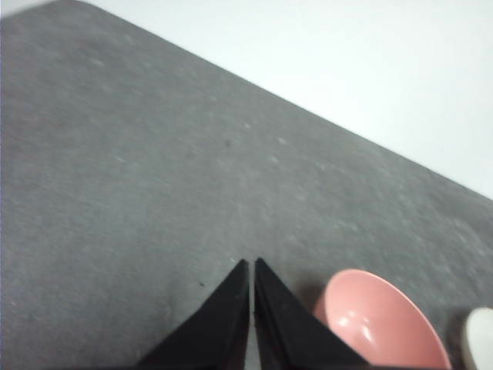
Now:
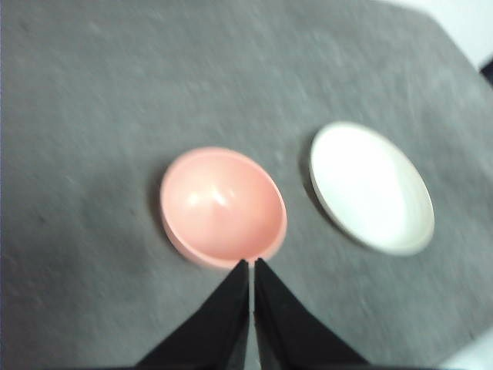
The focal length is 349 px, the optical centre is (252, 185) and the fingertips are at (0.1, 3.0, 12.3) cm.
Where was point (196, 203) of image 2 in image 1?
[343, 325]
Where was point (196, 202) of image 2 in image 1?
[342, 324]
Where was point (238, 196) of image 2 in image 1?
[388, 333]
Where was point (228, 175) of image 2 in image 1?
[382, 306]
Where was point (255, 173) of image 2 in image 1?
[410, 310]
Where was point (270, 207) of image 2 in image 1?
[426, 351]
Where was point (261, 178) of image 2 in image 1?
[416, 316]
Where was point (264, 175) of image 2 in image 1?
[420, 314]
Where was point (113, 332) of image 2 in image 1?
out of view
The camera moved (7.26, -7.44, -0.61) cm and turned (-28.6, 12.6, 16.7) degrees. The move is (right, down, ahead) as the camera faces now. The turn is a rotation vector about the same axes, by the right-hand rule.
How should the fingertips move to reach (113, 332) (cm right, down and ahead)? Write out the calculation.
In image 1: out of view, so can't triangulate
Depth: about 27.6 cm
Right of the camera: about -10.9 cm
Down from the camera: about 11.5 cm
Offset = (right, down, depth) - fingertips = (-10.9, 11.5, 27.6) - (0.1, 3.0, 12.3) = (-11.0, 8.5, 15.3) cm
Would closing now pinch that exact spot? no
